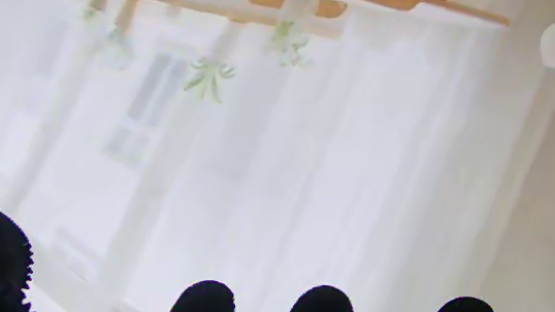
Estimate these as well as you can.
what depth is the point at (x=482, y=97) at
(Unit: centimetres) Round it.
51 cm.
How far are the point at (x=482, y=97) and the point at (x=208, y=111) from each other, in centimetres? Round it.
30 cm.
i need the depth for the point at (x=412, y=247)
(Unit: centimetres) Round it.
51 cm.
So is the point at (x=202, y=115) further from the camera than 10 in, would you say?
Yes.
